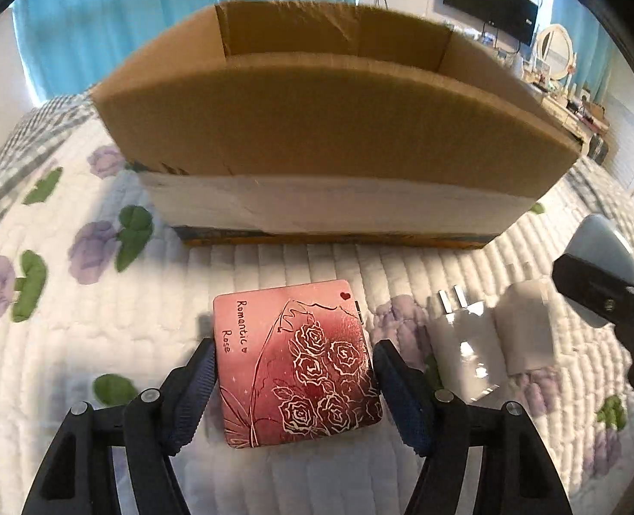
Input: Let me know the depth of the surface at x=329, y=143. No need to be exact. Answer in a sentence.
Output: The range from the camera to the surface at x=329, y=143 is 8 centimetres.
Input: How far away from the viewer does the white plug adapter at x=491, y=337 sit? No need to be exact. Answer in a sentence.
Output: The distance from the camera to the white plug adapter at x=491, y=337 is 12 centimetres.
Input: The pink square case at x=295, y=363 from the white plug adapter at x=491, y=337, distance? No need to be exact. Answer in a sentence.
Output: Between the pink square case at x=295, y=363 and the white plug adapter at x=491, y=337, the distance is 11 centimetres.
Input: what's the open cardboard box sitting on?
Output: a white quilted bedspread
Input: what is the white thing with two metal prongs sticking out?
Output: a plug adapter
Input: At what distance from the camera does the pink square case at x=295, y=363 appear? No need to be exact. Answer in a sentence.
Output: The scene depth at the pink square case at x=295, y=363 is 10 centimetres.
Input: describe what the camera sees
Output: A gripper's two black fingers are around a pink square case with a rose design on a white quilted bedspread, with an open cardboard box behind it and white plug adapters to the right.
